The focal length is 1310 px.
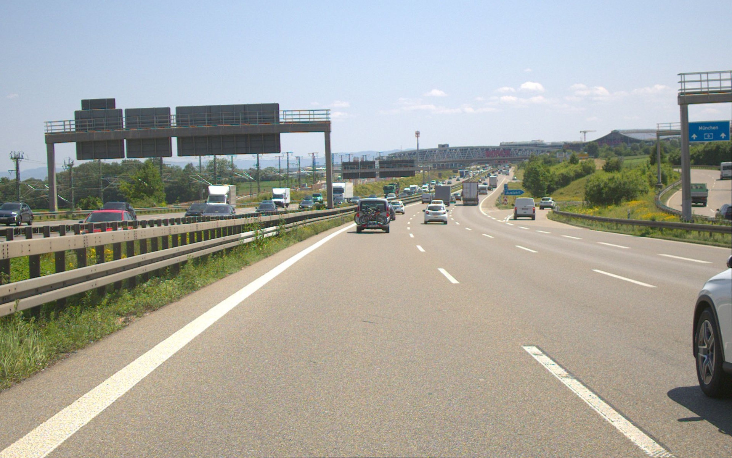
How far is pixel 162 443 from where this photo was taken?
863cm

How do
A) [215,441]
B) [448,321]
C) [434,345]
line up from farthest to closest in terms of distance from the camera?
[448,321] → [434,345] → [215,441]

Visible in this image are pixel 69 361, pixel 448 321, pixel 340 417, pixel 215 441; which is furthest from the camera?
pixel 448 321

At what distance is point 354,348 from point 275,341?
43.5 inches

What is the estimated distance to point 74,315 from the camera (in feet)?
51.3

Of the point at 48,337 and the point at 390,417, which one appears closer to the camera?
the point at 390,417

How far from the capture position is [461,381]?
1172cm

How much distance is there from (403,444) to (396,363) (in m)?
4.37

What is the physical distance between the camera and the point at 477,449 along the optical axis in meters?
8.45

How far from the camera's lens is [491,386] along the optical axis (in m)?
11.4

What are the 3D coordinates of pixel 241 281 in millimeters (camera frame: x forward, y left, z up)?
(26270, 2447, -1147)

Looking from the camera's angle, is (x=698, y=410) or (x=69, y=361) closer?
(x=698, y=410)

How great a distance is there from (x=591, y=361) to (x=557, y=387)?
81.4 inches

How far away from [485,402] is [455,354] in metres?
3.33

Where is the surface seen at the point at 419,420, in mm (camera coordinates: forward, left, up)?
(9591, -415, -1427)

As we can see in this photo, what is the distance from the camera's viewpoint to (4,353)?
11.8 metres

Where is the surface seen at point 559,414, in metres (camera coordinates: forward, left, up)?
(9.90, -1.48, -1.43)

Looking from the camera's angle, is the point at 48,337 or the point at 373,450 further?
the point at 48,337

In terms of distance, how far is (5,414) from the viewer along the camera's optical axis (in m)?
9.69

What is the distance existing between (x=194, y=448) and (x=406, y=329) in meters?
8.43

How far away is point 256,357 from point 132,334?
2.79 m

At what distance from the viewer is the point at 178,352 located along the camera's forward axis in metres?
13.7

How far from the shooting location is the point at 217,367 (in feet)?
41.1
